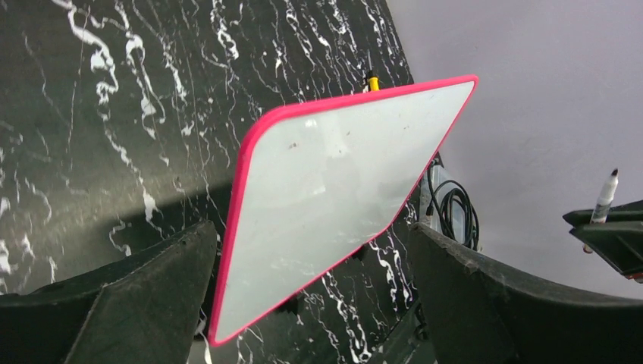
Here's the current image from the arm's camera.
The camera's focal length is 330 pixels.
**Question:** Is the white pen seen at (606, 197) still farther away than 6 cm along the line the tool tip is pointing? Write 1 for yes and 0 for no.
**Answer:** 1

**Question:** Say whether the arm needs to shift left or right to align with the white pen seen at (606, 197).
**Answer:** Right

